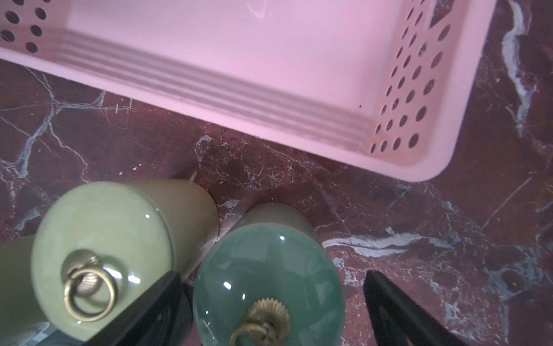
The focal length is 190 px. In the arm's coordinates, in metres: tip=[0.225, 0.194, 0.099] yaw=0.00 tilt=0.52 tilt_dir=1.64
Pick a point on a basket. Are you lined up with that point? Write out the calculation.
Basket: pixel (342, 80)
Spot straight below the gripper: (272, 281)
Gap right in the image ≈ 0.061 m
Gap up in the image ≈ 0.134 m
Image right, in the arm's axes = (cos(yaw), sin(yaw)) = (cos(0.00), sin(0.00)) = (1.000, 0.000)
Image up, in the arm's axes = (-sin(yaw), cos(yaw)) = (0.000, 1.000)
Move = gap right × image right + gap up × image up = 0.061 × (1.000, 0.000) + 0.134 × (0.000, 1.000) = (0.061, 0.134) m
Goal = tip + move = (0.225, 0.194) + (0.061, 0.134) = (0.286, 0.328) m
Distance to move = √(0.061² + 0.134²) = 0.147 m
Lined up (within 0.02 m)? 0.147 ≥ 0.02, so no
